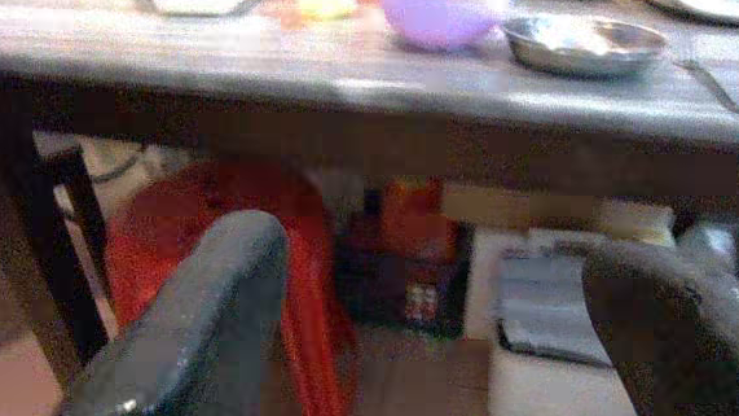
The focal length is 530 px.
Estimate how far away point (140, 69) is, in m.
0.45
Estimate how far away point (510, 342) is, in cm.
84.8
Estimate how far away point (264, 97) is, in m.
0.43
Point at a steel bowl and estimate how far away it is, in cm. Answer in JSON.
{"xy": [602, 53], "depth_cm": 42.8}
